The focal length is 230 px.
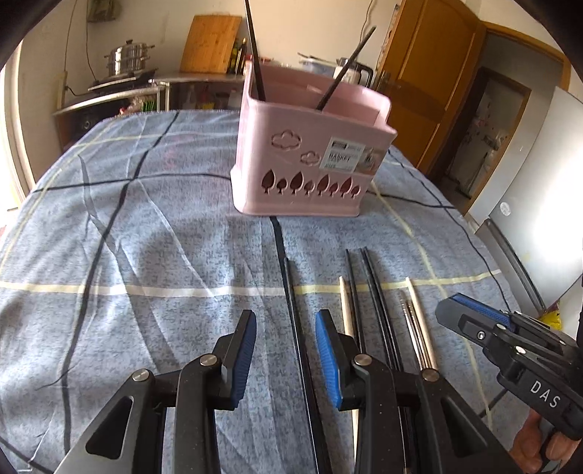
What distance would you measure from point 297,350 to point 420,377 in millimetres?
90

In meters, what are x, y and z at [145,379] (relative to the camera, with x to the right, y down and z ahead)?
(-0.052, 0.049, 0.057)

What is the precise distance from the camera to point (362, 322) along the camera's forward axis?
0.163 meters

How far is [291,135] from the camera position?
177mm

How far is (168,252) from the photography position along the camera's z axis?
164 millimetres

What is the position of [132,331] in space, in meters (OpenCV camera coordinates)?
(-0.103, 0.059, 0.113)

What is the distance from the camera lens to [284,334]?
14.3 cm

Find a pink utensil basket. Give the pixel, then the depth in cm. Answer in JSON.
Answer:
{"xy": [309, 160], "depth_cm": 20.0}

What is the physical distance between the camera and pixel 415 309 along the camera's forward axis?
181 millimetres

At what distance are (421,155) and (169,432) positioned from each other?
1981mm

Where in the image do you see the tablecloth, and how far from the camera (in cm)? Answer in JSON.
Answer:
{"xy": [122, 257], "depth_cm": 14.8}

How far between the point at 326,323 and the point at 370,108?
227mm

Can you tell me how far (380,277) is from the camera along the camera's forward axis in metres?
0.202

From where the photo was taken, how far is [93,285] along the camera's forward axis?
124mm

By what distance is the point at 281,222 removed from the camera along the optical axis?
0.220m

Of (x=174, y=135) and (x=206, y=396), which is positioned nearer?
(x=206, y=396)

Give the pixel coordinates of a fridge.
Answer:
[533,182]

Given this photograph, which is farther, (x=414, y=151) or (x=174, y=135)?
(x=414, y=151)

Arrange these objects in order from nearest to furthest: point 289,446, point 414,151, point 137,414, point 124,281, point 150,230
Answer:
point 137,414, point 289,446, point 124,281, point 150,230, point 414,151

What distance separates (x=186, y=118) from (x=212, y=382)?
478 millimetres
